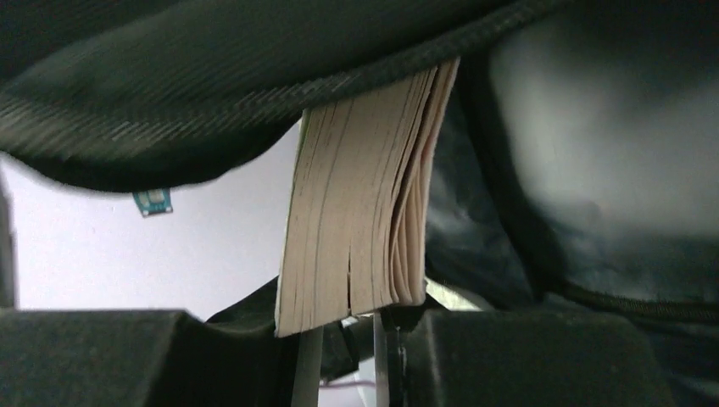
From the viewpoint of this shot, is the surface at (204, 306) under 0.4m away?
Nope.
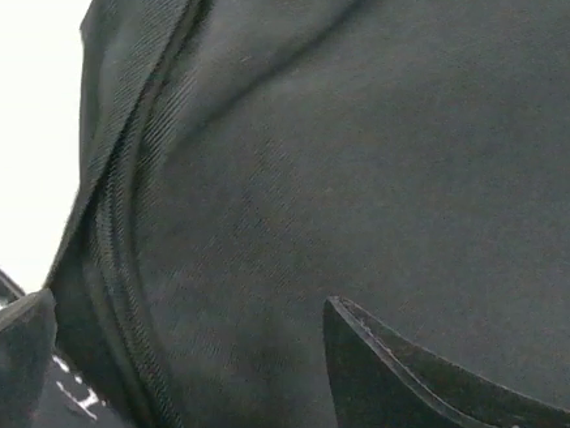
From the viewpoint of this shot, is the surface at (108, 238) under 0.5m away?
Yep.
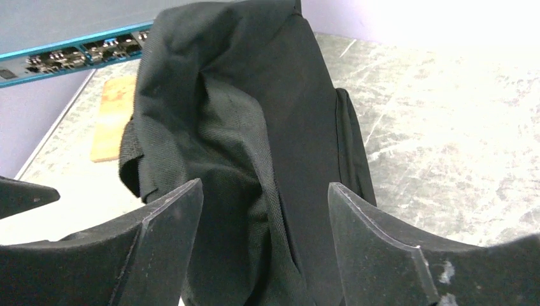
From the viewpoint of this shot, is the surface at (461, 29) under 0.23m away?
Nope.
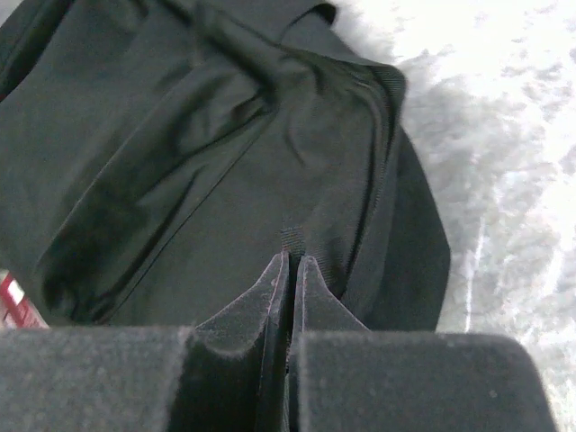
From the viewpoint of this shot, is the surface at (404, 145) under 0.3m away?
Yep.
